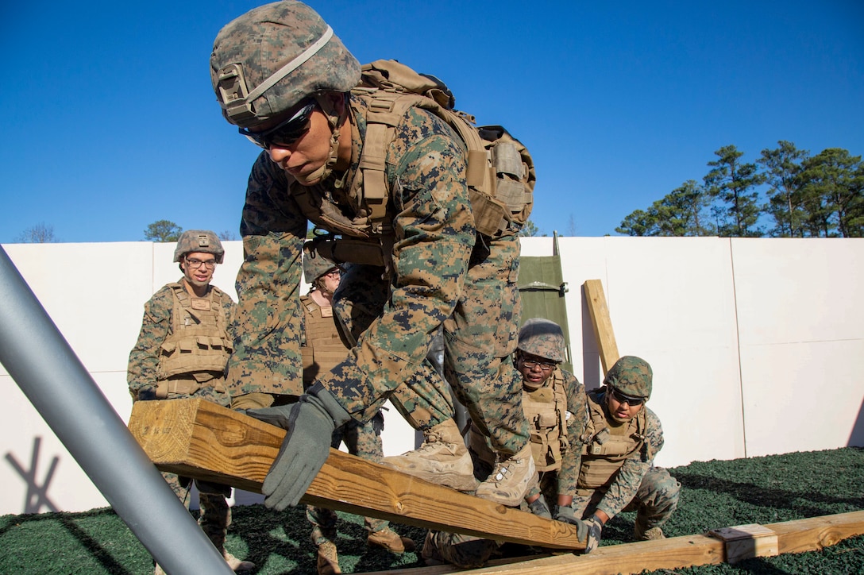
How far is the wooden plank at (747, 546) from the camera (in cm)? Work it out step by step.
Opposite edges: (707, 533), (779, 553)
True span ≈ 40.2 cm
Span in pixels = sqrt((779 - 707)^2 + (553 - 533)^2) = 75 px
Focal length ≈ 610 px
Depth = focal length * true span / span in pixels = 610 * 40.2 / 75 = 327.0 cm
